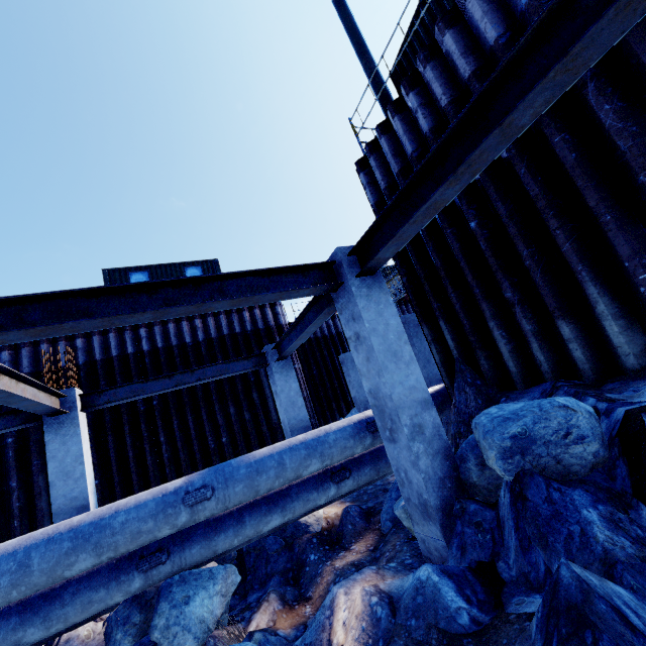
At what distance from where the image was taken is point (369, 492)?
8.12m

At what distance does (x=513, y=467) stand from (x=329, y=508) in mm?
5960

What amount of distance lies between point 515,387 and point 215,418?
34.0 feet

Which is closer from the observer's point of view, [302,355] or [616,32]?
[616,32]

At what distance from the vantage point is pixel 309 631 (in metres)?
3.75

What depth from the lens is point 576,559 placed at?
8.11 feet

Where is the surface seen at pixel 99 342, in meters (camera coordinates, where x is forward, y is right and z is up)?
(11.76, -8.14, -0.72)

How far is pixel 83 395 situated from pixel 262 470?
16.5 feet

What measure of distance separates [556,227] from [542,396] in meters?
2.32

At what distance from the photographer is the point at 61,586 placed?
4359mm

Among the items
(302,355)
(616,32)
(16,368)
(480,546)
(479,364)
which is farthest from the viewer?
(302,355)

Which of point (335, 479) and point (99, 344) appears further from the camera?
point (99, 344)

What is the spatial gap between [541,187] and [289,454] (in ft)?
18.1

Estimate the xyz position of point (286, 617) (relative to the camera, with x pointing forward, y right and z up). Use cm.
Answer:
(507, -58, -462)

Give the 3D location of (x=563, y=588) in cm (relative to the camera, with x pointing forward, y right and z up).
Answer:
(180, 134, -148)

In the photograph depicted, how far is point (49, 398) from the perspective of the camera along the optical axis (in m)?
6.48

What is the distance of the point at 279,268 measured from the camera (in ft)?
14.6

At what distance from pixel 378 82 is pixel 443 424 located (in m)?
8.21

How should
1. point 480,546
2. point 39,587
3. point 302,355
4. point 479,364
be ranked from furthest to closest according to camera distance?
point 302,355
point 479,364
point 39,587
point 480,546

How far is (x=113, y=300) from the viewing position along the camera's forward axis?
3654 millimetres

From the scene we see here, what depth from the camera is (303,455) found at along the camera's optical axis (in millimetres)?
5469

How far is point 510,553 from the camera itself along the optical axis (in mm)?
3027
